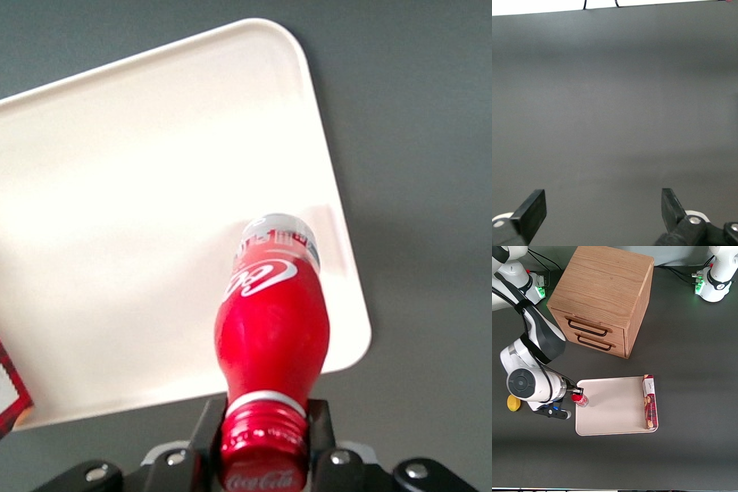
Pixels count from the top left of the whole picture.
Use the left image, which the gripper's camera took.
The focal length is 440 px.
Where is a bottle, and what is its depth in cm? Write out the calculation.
Location: (268, 325)
Edges: (217, 360), (324, 360)
Apparent size = 324 - 217 = 107 px
Real size ≈ 3.9 cm
Depth = focal length × real size / apparent size = 440 × 3.9 / 107 = 16.0 cm
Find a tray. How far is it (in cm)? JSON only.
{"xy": [127, 226], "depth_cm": 34.3}
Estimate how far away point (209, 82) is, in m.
0.305
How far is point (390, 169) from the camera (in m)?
0.320
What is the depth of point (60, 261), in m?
0.356
